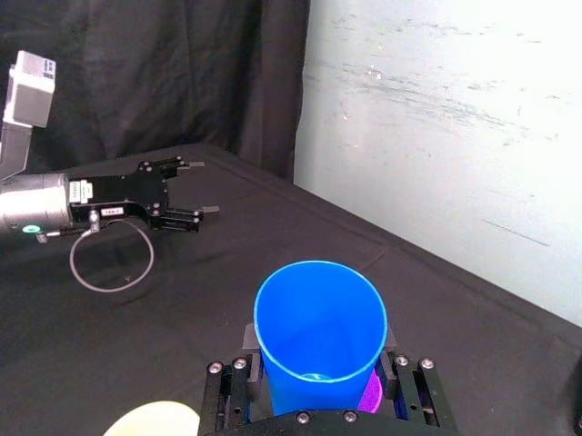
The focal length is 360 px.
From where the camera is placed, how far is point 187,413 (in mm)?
221

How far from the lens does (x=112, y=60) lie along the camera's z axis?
68.6cm

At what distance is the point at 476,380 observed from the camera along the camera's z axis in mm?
345

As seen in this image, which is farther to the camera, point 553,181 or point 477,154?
point 477,154

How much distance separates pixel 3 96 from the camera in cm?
63.3

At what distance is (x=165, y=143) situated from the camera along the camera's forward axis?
2.725ft

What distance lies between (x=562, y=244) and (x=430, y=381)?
63.0 cm

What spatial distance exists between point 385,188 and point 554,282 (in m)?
0.390

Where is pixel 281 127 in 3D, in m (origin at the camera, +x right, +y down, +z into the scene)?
(-0.033, -0.239, 0.889)

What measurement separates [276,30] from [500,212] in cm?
60.8

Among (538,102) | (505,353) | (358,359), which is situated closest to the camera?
(358,359)

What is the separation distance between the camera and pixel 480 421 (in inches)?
12.17

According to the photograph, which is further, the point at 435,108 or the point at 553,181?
the point at 435,108

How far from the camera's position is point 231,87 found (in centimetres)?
85.1

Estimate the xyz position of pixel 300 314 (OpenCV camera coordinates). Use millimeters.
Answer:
(3, 47, 184)

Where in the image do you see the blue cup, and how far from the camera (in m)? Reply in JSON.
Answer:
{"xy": [318, 334], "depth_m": 0.190}

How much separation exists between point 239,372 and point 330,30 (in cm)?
88.1

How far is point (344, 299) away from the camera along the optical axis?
0.580 feet
